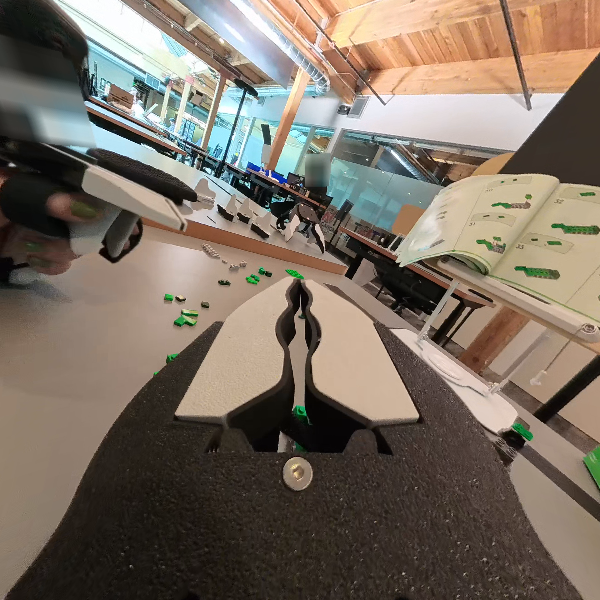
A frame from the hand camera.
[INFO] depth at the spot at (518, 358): 2.9 m
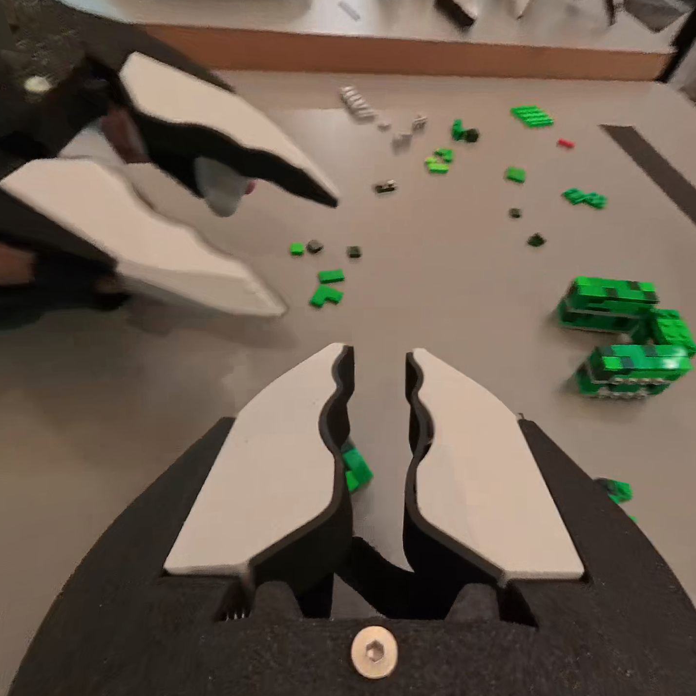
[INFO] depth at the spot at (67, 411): 0.2 m
